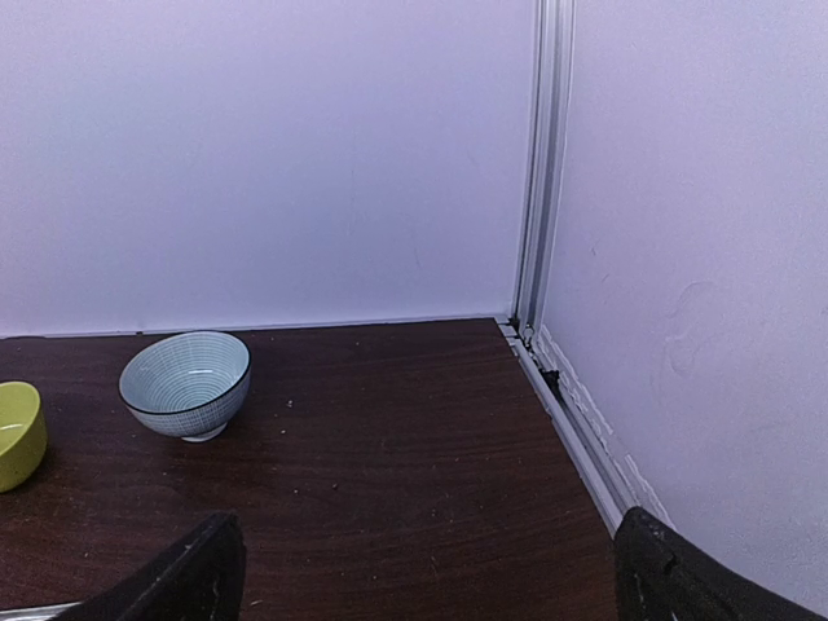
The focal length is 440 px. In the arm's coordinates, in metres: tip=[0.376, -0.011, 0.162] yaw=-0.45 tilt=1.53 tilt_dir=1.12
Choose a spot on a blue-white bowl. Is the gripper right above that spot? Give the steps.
Blue-white bowl: pixel (185, 383)
Where the gripper would land: below the image
Offset right in the image ≈ -0.203 m
Offset up in the image ≈ 0.213 m
Image right, in the arm's axes = (cos(yaw), sin(yaw)) = (cos(-0.45), sin(-0.45)) = (0.900, -0.435)
Image up, in the arm's axes = (-sin(yaw), cos(yaw)) = (0.435, 0.900)
Move = offset right * image right + offset up * image up = -0.203 * (0.900, -0.435) + 0.213 * (0.435, 0.900) = (-0.090, 0.280) m
Target = tip + move = (0.376, -0.011) + (-0.090, 0.280) = (0.286, 0.269) m
Distance to move = sqrt((-0.090)^2 + 0.280^2) = 0.294 m
Lined up (within 0.02 m)? 0.294 >= 0.02, so no
